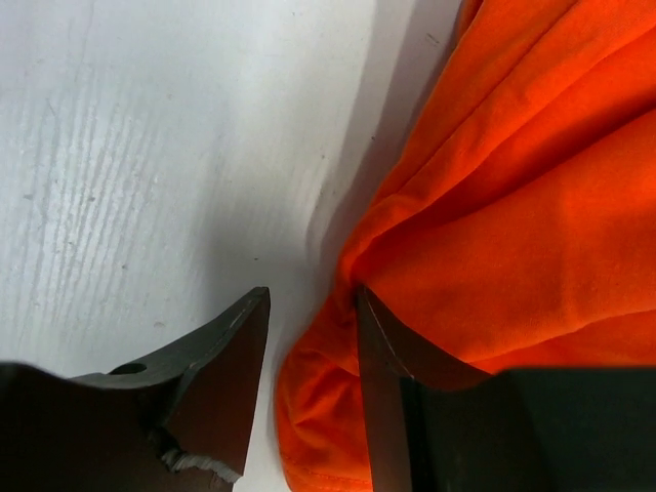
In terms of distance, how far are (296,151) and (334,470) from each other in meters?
0.119

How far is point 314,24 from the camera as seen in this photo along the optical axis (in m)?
0.136

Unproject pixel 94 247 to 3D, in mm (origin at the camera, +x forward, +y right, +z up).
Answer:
(132, -77, 2)

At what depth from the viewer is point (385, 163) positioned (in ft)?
0.501

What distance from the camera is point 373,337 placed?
0.325ft

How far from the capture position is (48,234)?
0.127 m

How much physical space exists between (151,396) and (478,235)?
0.323 feet

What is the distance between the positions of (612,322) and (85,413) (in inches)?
6.04

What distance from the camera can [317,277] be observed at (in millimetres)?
155

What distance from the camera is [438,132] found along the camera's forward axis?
121mm

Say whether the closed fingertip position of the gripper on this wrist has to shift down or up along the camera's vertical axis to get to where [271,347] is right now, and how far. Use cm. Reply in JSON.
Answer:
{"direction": "down", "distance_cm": 2.1}

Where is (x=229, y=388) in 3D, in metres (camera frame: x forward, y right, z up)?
(0.090, -0.022, -0.031)

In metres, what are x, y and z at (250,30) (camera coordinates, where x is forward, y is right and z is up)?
(0.131, -0.026, 0.073)

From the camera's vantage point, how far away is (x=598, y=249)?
4.11 inches

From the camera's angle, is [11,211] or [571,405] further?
[11,211]

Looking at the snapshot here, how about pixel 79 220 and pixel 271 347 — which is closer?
pixel 79 220

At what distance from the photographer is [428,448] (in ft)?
0.183

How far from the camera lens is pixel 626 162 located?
105 millimetres

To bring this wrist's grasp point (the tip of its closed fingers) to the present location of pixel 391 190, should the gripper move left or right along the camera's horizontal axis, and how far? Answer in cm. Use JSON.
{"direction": "right", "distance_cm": 2.7}

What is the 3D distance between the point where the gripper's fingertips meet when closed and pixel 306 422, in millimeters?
50

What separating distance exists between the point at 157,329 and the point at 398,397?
0.353 feet

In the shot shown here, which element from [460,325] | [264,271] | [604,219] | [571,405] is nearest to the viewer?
[571,405]

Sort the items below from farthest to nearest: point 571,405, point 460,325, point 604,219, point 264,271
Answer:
1. point 264,271
2. point 460,325
3. point 604,219
4. point 571,405

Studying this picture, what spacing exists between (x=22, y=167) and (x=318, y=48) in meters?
0.102

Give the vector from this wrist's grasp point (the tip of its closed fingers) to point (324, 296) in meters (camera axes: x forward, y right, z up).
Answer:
(0.008, 0.005, -0.001)

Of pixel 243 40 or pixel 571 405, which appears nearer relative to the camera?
pixel 571 405

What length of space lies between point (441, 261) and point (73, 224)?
11.9 cm
